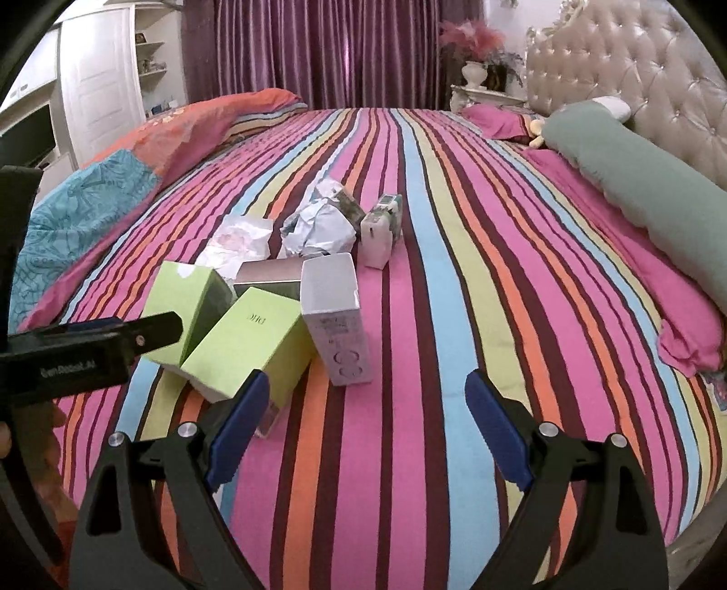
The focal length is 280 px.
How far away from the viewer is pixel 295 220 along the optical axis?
0.826 feet

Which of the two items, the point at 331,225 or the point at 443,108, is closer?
the point at 331,225

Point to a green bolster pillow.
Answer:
[636, 182]

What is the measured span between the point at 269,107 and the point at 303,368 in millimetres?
1164

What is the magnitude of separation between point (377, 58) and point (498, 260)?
8.153 ft

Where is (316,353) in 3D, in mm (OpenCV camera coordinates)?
(-41, 43, 210)

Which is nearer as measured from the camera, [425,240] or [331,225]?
[331,225]

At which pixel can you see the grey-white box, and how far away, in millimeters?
(336, 313), 141 millimeters

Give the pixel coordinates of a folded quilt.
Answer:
(114,191)

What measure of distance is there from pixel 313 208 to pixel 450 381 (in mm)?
186

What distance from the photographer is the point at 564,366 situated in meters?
0.190

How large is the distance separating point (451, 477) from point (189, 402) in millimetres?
199

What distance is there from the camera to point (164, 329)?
118 mm

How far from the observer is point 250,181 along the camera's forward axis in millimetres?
464

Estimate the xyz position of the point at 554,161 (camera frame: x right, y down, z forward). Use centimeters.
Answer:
(45.2, -33.2, 51.0)

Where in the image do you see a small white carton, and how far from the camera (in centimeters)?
[380, 232], 25.1 centimeters

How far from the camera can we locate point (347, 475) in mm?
147

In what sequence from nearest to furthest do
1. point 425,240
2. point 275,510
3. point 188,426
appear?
point 188,426, point 275,510, point 425,240

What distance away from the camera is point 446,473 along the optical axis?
14.4 centimetres

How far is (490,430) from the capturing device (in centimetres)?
8.5

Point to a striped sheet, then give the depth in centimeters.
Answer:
(455, 272), 27.1 centimeters

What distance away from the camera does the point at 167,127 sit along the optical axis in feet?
1.657

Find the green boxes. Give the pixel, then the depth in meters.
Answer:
(191, 300), 0.173 meters
